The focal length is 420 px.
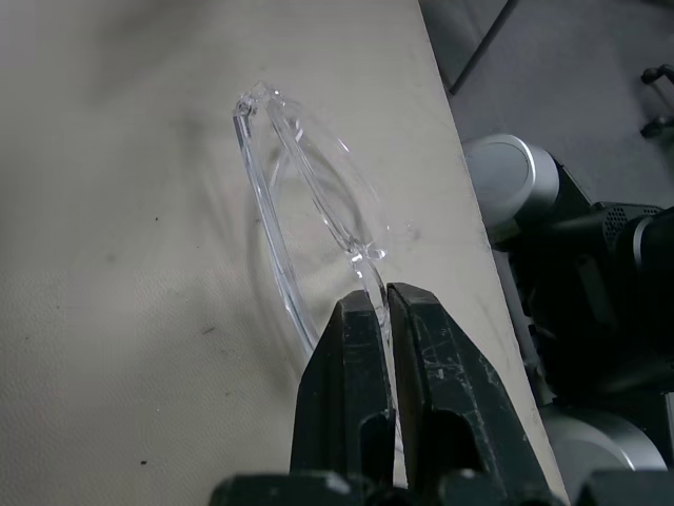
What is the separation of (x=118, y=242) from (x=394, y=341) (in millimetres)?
85

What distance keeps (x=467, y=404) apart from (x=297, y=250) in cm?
7.4

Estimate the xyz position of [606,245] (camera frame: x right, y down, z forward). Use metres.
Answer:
(0.191, -0.007, 0.291)

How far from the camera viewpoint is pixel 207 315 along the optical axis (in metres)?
0.121

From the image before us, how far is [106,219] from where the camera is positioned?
120 mm

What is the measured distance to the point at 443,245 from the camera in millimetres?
157

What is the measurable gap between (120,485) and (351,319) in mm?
73

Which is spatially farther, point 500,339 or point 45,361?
point 500,339

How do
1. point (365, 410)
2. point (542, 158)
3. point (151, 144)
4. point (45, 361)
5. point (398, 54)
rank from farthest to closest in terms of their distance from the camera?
point (542, 158) → point (398, 54) → point (151, 144) → point (45, 361) → point (365, 410)

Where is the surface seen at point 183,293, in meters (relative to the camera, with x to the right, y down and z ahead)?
(-0.045, 0.011, 0.121)

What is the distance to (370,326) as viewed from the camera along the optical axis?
3.07 inches

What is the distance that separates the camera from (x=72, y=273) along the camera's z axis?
112mm

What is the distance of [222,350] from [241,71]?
102mm

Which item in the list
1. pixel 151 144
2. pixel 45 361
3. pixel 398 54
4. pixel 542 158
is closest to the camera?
pixel 45 361

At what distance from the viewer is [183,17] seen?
155mm

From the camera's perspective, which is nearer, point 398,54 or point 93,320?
point 93,320

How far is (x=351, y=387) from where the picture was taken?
64 millimetres

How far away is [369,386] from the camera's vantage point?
0.065 meters

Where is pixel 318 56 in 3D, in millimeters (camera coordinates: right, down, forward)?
(-7, -82, 170)

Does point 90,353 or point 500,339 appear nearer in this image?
point 90,353

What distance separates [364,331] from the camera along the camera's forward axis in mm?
76

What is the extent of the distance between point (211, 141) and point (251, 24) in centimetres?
5.9

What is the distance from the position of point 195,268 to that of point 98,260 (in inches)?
1.03
